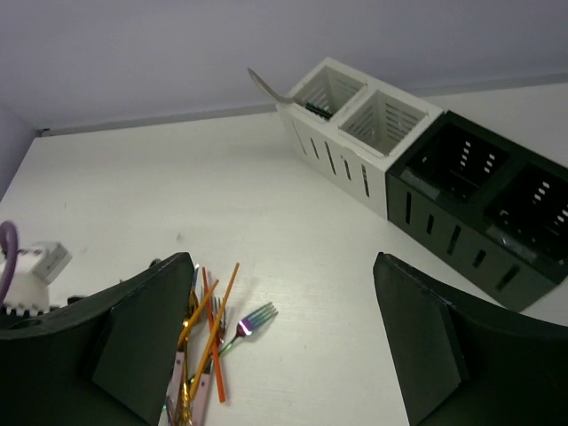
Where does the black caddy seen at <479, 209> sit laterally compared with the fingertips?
19cm to the right.
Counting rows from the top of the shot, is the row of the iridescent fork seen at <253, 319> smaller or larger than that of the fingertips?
Larger.
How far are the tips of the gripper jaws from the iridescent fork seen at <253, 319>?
Approx. 35cm.
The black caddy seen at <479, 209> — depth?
Approx. 34cm.
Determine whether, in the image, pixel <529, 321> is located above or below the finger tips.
Below.
